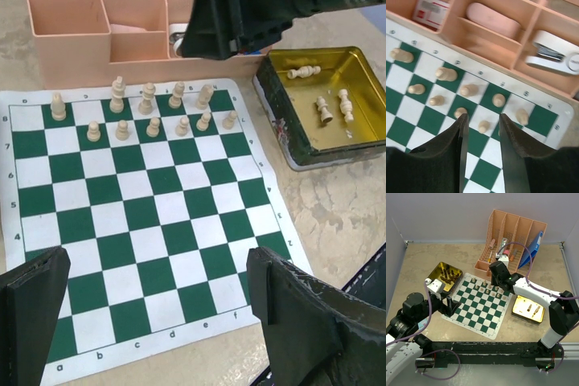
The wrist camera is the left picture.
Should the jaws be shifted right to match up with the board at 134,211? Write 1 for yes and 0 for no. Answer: 0
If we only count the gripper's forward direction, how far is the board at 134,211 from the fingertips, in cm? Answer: 17.6
